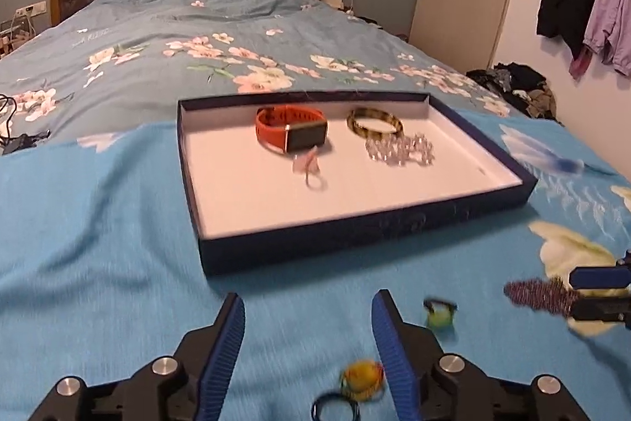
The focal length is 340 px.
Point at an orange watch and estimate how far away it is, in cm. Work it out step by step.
Pixel: (289, 128)
Endpoints: (255, 129), (327, 129)
Size in the image = 327 − 255 = 72 px
True size ≈ 6.3 cm
Depth = focal length × true size ÷ size in the image = 340 × 6.3 ÷ 72 = 29.8 cm
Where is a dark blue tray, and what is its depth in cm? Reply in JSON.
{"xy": [358, 238], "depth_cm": 21.2}
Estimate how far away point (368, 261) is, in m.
0.212
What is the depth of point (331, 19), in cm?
134.9
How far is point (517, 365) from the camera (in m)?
0.159
